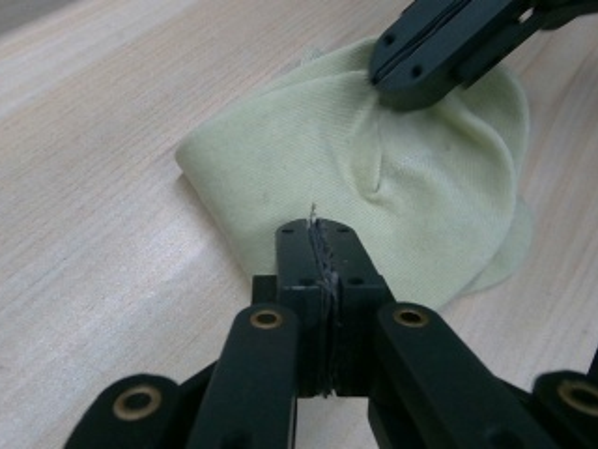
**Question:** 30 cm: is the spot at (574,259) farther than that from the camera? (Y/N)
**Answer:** N

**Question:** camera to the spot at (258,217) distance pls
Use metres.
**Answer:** 0.108 m

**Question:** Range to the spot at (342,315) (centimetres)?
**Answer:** 6.3 cm

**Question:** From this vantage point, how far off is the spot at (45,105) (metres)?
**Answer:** 0.127 m

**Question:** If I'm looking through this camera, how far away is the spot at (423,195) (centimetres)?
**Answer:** 12.5 cm

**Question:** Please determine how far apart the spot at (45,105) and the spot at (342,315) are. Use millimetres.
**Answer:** 122 mm

